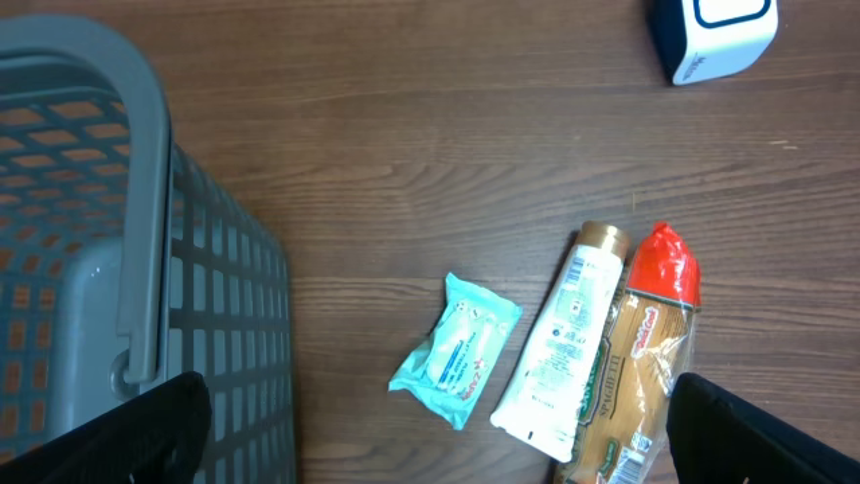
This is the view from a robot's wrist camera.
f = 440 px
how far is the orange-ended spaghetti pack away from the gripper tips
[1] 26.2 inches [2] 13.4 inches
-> 2
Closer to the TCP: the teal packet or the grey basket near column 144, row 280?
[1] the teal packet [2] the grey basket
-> 2
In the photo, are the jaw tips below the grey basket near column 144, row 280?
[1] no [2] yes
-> 2
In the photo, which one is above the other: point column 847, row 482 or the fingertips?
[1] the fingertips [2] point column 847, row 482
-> 1
